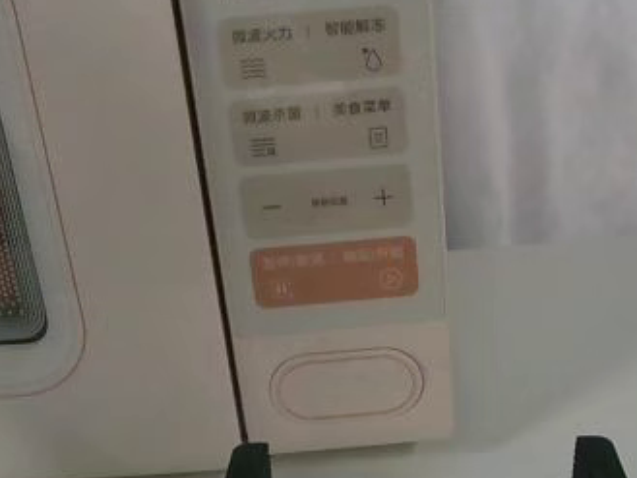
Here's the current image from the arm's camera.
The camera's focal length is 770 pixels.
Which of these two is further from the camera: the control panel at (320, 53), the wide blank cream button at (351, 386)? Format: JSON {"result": "wide blank cream button"}
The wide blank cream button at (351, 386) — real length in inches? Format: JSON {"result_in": 2.3}
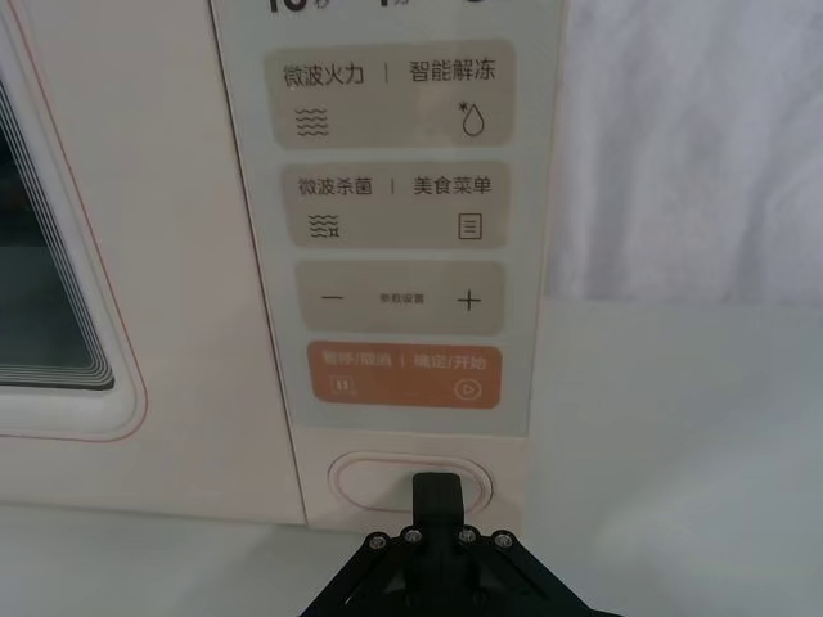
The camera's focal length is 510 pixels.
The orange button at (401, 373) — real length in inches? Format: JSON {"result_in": 2.3}
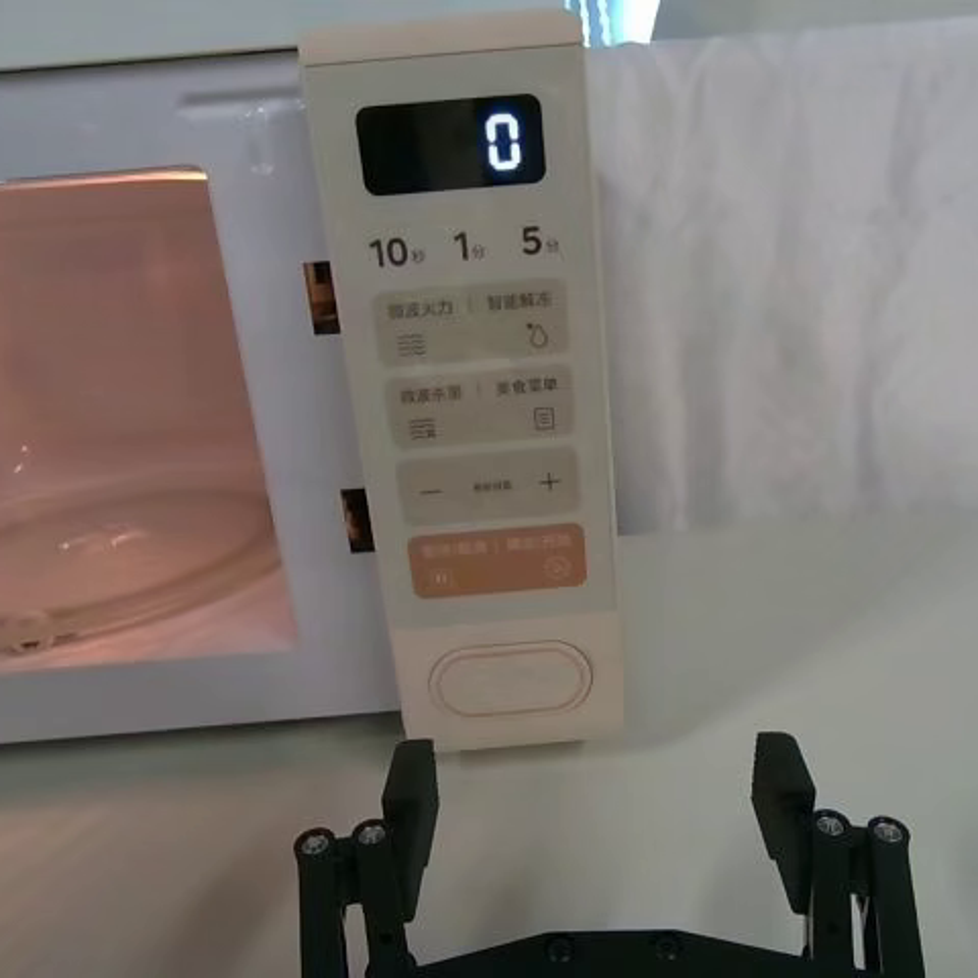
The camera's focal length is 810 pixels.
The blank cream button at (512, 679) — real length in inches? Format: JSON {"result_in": 2.3}
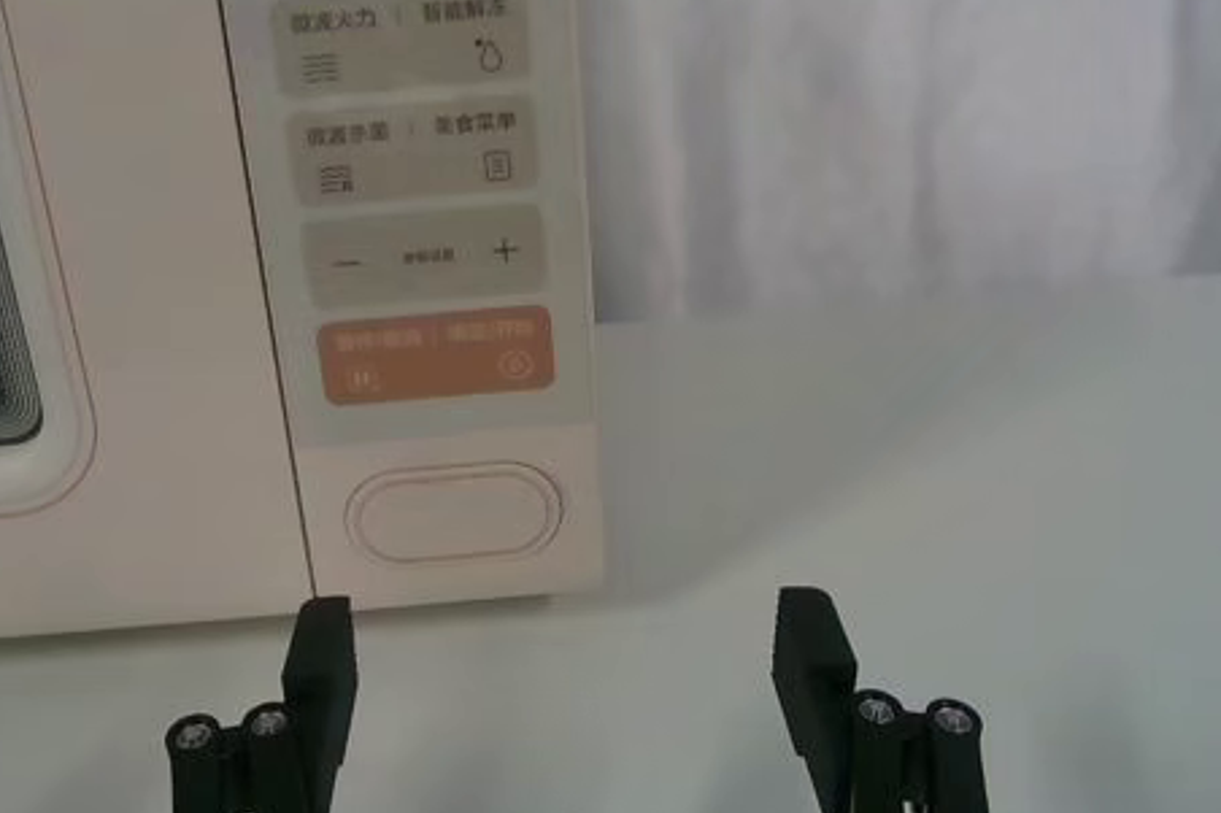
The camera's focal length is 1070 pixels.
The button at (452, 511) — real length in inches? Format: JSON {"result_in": 2.3}
